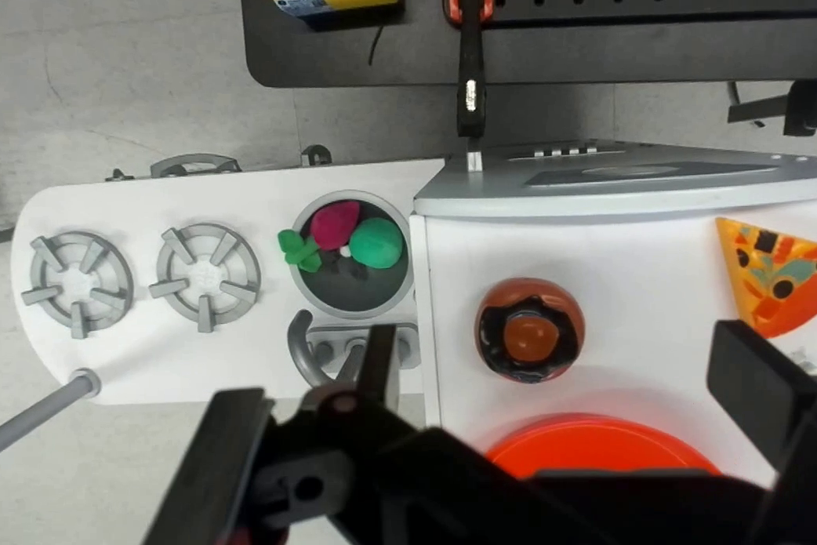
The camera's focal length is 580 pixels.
The picture puts the donut toy at a depth of 30.8 centimeters.
Of the pair the toy pizza slice and the sink, the one farther out is the sink.
The depth of the plate is 34.0 centimeters.
